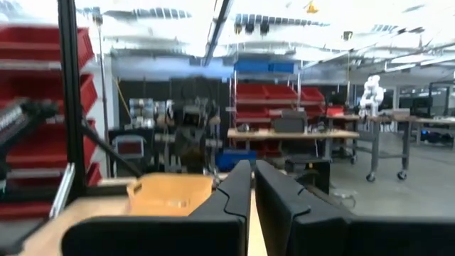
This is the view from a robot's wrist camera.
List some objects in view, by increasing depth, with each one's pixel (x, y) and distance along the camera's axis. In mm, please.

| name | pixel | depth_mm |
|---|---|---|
| wooden workbench | [46, 241] | 477 |
| red plastic bin | [19, 43] | 1507 |
| red plastic bin | [33, 84] | 1522 |
| red plastic bin | [45, 148] | 1549 |
| wooden workbench | [261, 134] | 3298 |
| metal rolling cart | [372, 135] | 3486 |
| red plastic bin | [244, 91] | 3598 |
| red plastic bin | [251, 111] | 3602 |
| wooden workbench | [348, 117] | 3638 |
| red plastic bin | [274, 92] | 3665 |
| red plastic bin | [307, 94] | 3737 |
| red plastic bin | [311, 111] | 3748 |
| red plastic bin | [331, 110] | 3804 |

